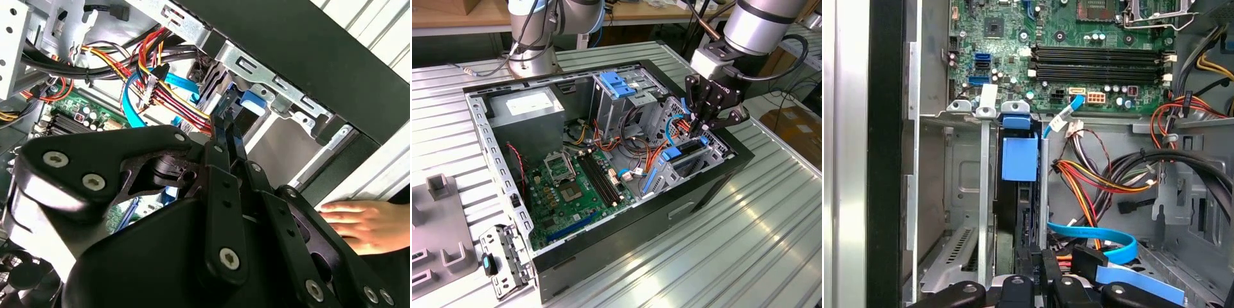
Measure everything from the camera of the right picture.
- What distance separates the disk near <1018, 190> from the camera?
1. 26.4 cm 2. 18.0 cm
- 2. 18.0 cm
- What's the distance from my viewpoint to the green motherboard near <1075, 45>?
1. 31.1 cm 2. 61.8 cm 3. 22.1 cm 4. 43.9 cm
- 1. 31.1 cm
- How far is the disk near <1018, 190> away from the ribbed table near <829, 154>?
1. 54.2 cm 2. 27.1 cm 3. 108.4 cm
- 2. 27.1 cm
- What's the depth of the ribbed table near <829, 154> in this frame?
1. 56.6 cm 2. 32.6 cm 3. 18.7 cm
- 2. 32.6 cm
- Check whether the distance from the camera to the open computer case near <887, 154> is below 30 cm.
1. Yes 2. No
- 1. Yes
